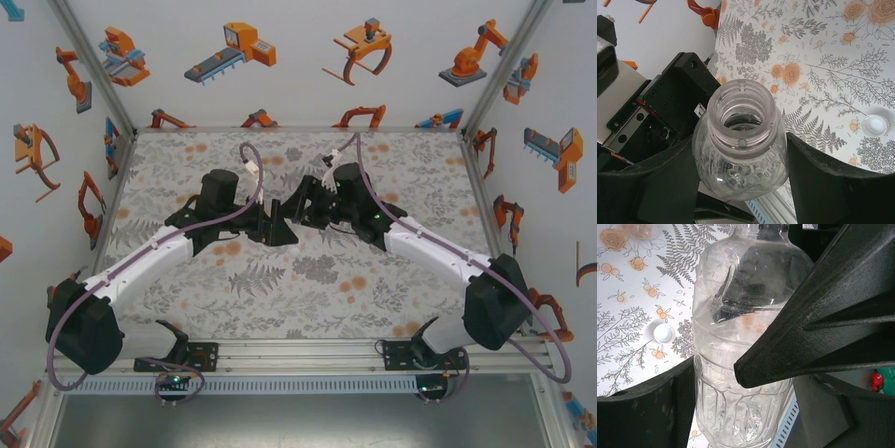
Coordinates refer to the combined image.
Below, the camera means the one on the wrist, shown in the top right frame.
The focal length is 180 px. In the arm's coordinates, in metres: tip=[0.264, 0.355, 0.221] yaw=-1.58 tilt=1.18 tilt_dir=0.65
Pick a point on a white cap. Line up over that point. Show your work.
White cap: at (875, 124)
Going straight down, the gripper lands at: (861, 121)
Gap right in the picture ≈ 0.019 m
Gap up in the picture ≈ -0.003 m
Picture right, in the arm's axes = (cos(yaw), sin(yaw)) = (cos(-1.58), sin(-1.58)) = (-0.009, -1.000)
Picture up, in the arm's axes = (-sin(yaw), cos(yaw)) = (1.000, -0.009)
Move = gap right × picture right + gap up × picture up = 0.019 × (-0.009, -1.000) + (-0.003) × (1.000, -0.009) = (-0.003, -0.019) m
Goal = tip + move = (0.264, 0.355) + (-0.003, -0.019) = (0.261, 0.336) m
Distance to move = √((-0.003)² + (-0.019)²) = 0.019 m
Already lined up (within 0.02 m)? 0.019 < 0.02, so yes
